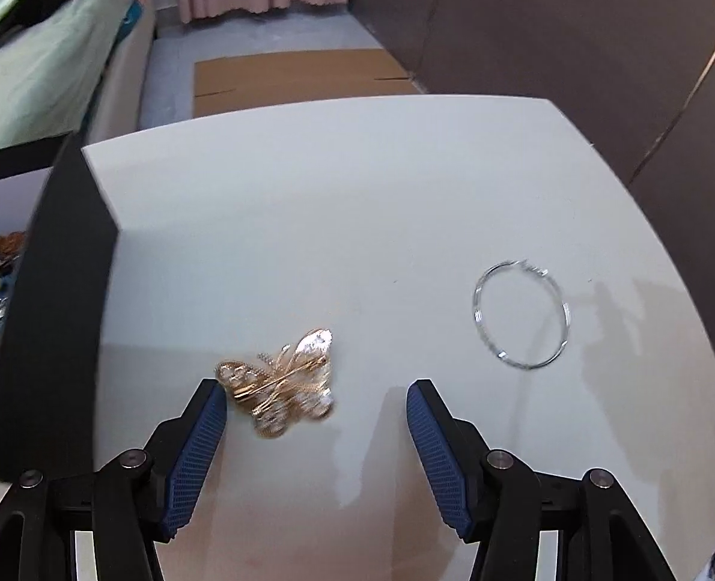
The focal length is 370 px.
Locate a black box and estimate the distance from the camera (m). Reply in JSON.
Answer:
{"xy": [47, 306], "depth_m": 0.080}

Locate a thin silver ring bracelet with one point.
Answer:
(522, 315)

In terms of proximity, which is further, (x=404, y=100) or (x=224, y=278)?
(x=404, y=100)

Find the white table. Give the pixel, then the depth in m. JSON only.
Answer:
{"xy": [342, 209], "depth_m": 0.167}

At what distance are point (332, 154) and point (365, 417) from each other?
5.17 inches

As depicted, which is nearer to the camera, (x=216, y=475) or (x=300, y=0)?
(x=216, y=475)

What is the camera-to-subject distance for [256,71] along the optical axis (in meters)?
0.976

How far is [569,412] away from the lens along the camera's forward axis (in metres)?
0.137

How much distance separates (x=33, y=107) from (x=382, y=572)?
430mm

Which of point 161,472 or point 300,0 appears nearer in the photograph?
point 161,472

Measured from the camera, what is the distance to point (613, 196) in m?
0.213

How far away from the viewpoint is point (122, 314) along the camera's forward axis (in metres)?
0.125

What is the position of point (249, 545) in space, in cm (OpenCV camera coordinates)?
(-3.3, 8.4, 9.6)

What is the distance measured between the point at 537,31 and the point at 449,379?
2.570 feet

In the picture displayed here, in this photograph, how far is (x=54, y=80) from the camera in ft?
0.830

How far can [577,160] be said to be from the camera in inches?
8.82

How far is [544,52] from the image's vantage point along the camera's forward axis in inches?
22.37

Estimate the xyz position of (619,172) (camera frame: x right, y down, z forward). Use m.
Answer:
(0.469, -0.202, 0.507)

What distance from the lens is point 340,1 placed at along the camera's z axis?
1241mm

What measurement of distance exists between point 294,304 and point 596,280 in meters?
0.161

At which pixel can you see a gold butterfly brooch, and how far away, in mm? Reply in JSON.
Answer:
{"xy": [283, 382], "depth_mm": 126}
